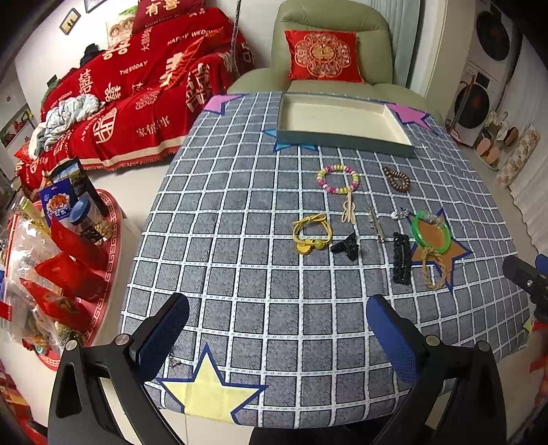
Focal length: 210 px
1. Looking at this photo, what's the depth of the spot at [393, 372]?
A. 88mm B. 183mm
B
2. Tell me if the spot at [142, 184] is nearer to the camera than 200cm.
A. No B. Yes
B
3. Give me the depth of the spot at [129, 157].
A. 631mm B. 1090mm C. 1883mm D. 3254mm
B
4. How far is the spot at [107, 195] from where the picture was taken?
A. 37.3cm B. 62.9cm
B
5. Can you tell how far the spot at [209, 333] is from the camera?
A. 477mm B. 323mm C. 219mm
C
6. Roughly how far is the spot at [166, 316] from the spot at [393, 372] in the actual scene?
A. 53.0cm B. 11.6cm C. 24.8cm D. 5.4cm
C
